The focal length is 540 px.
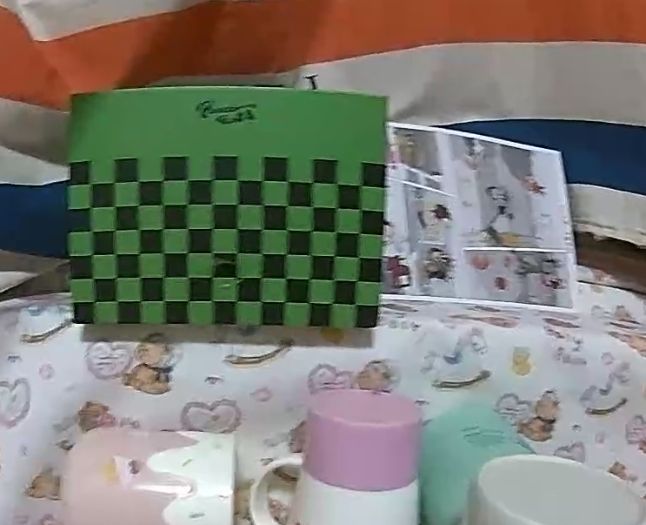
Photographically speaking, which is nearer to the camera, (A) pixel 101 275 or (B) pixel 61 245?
(A) pixel 101 275

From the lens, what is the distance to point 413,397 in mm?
331

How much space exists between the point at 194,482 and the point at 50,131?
26.0cm

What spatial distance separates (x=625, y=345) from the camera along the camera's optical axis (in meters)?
0.36

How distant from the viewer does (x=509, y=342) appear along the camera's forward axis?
339 millimetres

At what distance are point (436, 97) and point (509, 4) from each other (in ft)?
0.42

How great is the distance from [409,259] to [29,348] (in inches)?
11.46

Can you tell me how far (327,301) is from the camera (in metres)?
0.30

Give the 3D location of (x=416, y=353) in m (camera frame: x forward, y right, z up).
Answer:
(0.328, 0.059, -0.054)

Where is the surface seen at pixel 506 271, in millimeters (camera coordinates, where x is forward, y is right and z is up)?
(450, 160, -1)

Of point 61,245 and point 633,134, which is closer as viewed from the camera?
point 61,245

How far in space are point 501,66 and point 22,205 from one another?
1.398 feet

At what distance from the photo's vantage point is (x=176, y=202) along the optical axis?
28.0 cm

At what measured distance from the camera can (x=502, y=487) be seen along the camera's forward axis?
0.17 m

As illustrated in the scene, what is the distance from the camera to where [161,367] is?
11.75 inches

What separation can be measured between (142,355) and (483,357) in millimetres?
215

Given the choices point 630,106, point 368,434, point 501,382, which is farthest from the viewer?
point 630,106

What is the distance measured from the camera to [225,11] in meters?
0.36

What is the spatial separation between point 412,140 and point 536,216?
133 millimetres

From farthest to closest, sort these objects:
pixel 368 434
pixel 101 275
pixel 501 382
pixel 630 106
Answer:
pixel 630 106 > pixel 501 382 > pixel 101 275 > pixel 368 434

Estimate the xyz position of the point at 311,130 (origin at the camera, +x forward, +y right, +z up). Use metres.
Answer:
(0.288, -0.004, 0.073)

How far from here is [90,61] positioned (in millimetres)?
336
